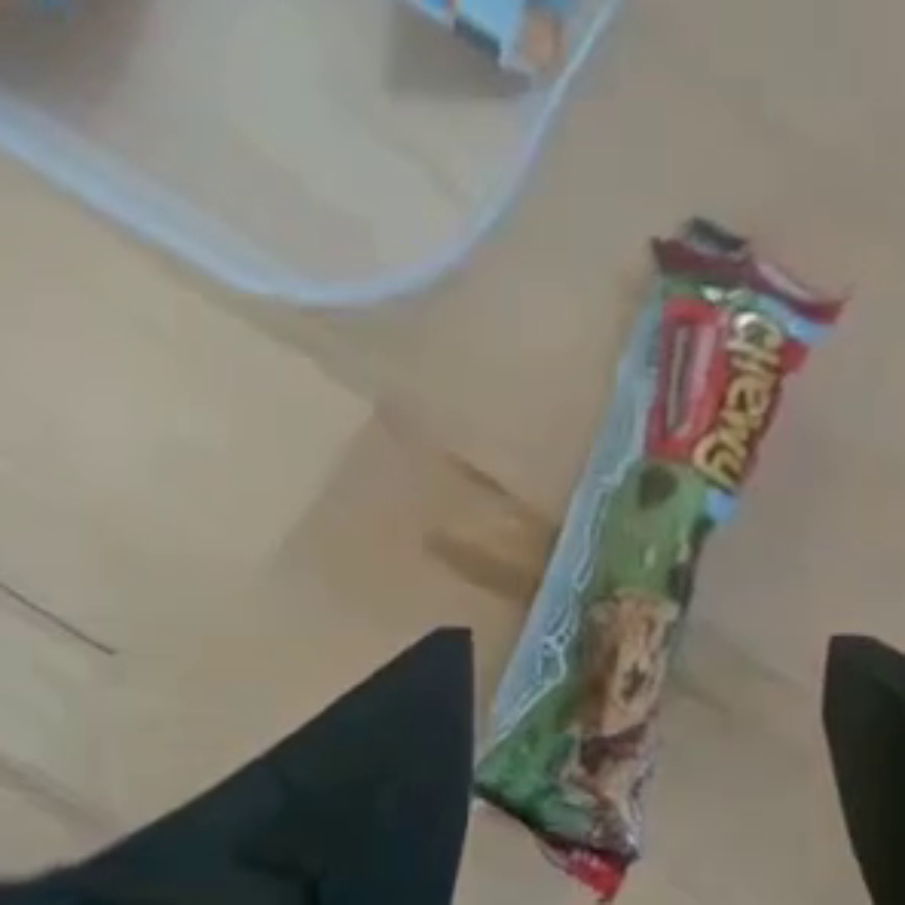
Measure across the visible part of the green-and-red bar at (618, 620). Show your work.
Real size ≈ 11.3 cm
Endpoints: (538, 837), (755, 256)
Apparent size = √((755 − 538)² + (837 − 256)²) = 620 px
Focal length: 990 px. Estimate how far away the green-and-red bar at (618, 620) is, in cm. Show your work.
Distance from the camera = focal length × real size / apparent size = 990 × 11.3 / 620 = 18.0 cm
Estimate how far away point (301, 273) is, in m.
0.18
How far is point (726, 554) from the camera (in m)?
0.19
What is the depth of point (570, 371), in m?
0.19
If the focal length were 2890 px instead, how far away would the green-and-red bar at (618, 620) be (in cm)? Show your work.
Distance from the camera = focal length × real size / apparent size = 2890 × 11.3 / 620 = 52.7 cm
